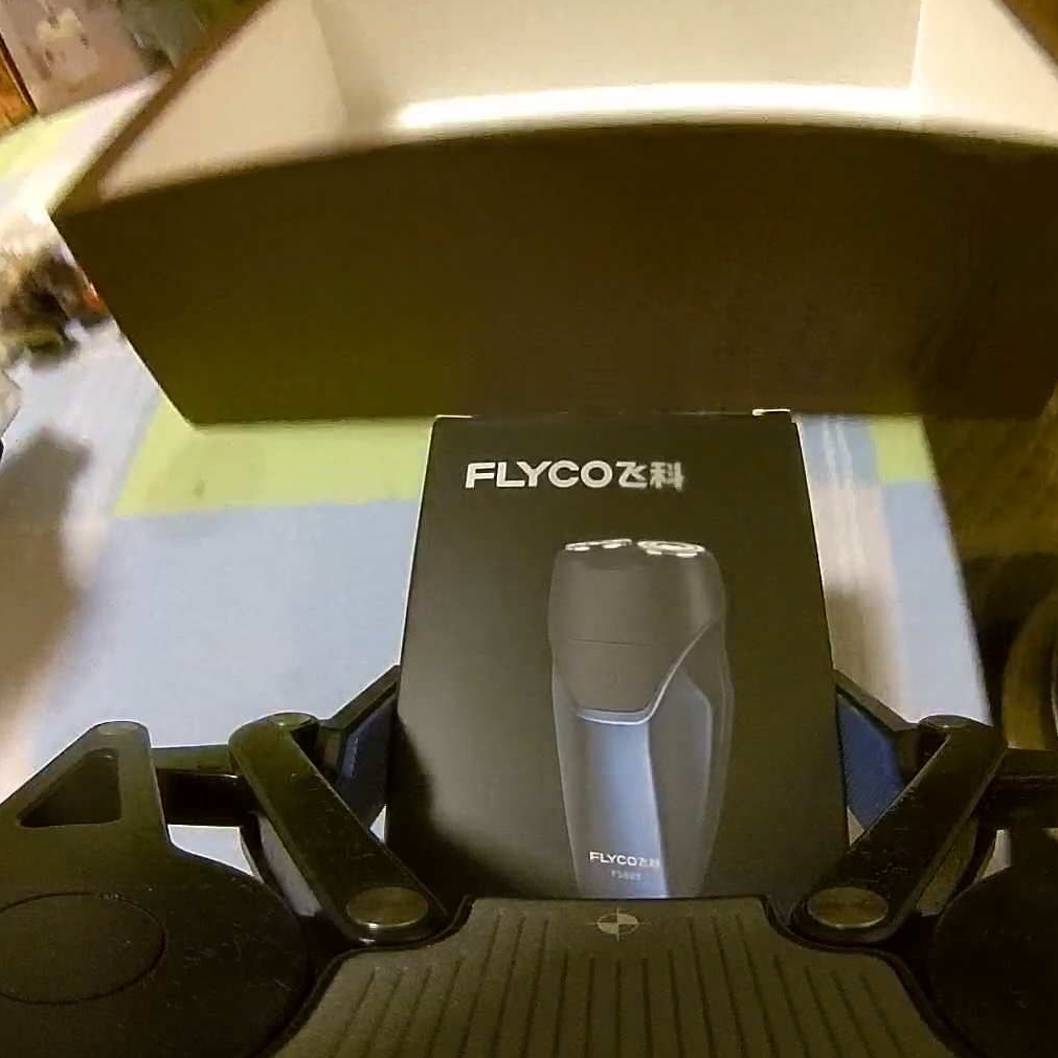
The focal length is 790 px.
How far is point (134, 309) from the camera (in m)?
0.226
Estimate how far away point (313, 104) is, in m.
0.359
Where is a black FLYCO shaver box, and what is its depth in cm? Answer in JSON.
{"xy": [615, 697], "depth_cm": 10.9}
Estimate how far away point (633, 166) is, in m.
0.181
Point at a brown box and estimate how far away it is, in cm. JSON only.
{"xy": [592, 159], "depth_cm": 17.9}
